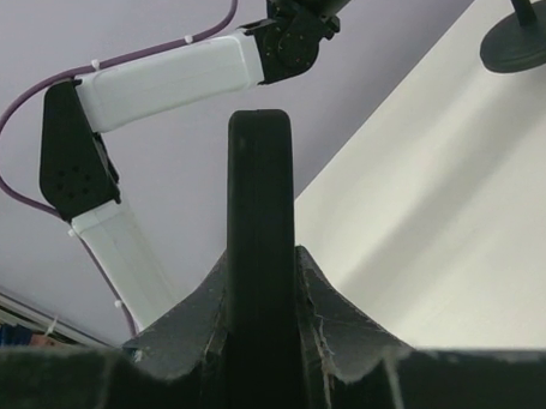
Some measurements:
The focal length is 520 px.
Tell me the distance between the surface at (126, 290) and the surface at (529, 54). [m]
Around 0.490m.
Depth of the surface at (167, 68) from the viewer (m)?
Around 0.501m.
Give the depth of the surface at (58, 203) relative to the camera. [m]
Around 0.498m.
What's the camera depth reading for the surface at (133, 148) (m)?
Around 0.845m.
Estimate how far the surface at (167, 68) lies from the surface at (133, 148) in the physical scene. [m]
Around 0.369m.
